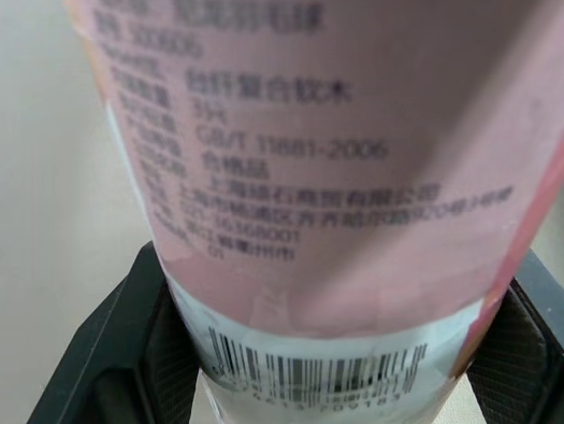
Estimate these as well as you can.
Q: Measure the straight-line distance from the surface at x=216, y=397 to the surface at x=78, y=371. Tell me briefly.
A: About 2.9 cm apart.
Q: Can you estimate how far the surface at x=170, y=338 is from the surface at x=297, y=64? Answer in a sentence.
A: The distance is about 4.8 cm.
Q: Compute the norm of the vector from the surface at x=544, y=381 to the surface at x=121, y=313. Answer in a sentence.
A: That's roughly 6.2 cm.
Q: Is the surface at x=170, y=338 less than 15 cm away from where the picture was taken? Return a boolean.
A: true
